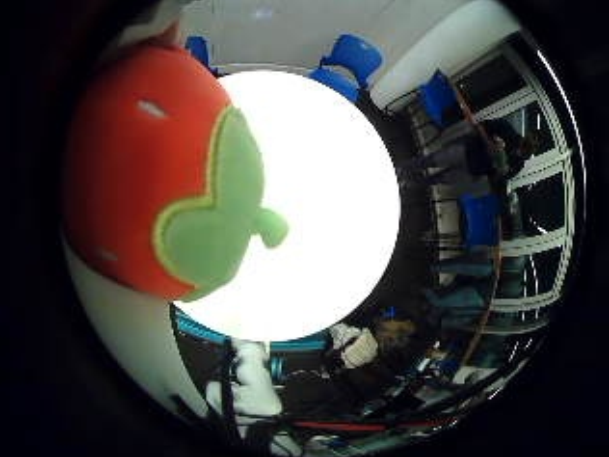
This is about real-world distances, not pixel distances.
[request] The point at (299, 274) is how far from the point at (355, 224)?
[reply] 10.2 in
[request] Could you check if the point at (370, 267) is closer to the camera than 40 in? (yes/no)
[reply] yes
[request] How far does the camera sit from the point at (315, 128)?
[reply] 18.3 in
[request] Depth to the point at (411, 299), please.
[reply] 59.8 in
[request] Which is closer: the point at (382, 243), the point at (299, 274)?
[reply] the point at (299, 274)
